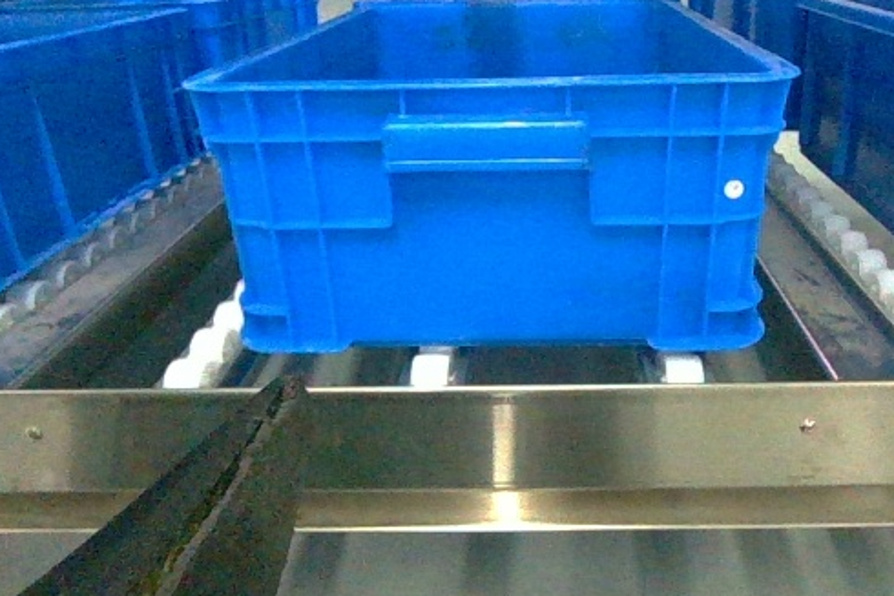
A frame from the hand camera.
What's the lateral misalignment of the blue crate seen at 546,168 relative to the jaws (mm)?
left: 4
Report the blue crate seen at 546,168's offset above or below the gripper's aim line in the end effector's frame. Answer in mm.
down: 83
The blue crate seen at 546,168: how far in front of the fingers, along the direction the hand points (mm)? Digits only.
258
